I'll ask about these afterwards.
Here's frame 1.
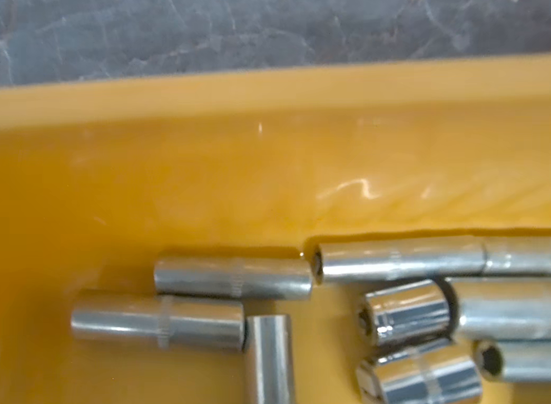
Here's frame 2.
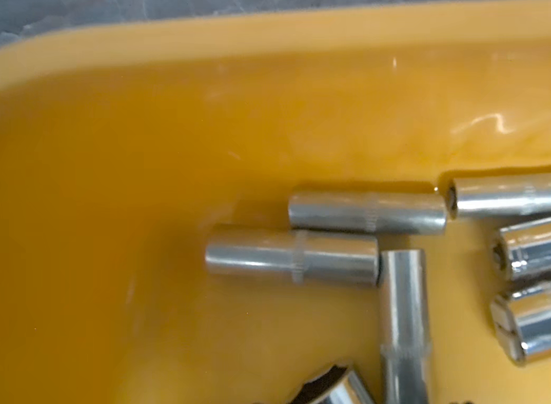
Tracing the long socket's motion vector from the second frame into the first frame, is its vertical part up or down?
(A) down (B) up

A

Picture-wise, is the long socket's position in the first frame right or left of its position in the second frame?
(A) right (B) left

B

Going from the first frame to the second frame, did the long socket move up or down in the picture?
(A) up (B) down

A

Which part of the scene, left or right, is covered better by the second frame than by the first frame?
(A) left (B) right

A

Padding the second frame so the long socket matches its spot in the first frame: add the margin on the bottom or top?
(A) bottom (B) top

B

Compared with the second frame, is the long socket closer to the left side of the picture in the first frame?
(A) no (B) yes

B

